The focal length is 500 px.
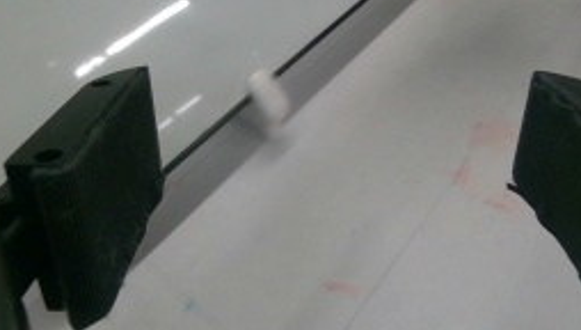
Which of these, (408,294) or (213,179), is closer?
(408,294)

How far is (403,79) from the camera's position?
0.258 meters

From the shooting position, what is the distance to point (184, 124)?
192mm

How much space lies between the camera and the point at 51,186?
0.072 metres

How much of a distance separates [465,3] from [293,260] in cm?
19.8

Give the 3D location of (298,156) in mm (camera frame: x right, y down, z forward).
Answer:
(4, -4, 227)

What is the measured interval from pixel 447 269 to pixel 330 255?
4.7cm

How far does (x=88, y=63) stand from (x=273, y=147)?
0.089 metres

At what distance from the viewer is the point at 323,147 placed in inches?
9.07

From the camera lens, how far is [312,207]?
0.698 ft

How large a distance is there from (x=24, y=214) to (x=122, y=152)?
2.0cm

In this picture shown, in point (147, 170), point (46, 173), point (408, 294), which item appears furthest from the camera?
point (408, 294)

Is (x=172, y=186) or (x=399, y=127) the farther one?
(x=399, y=127)

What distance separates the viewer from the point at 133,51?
179 millimetres

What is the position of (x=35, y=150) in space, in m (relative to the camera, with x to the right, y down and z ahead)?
(-0.038, -0.002, 0.076)

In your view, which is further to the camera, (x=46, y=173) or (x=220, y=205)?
(x=220, y=205)

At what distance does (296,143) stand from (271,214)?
0.039m

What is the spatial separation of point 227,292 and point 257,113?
7.5 cm

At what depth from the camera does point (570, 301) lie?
0.634 ft

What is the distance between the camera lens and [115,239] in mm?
87

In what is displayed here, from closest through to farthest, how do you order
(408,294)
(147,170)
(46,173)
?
1. (46,173)
2. (147,170)
3. (408,294)

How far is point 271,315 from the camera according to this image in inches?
7.35

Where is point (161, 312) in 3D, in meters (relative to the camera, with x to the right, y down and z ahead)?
(-0.047, 0.054, 0.186)
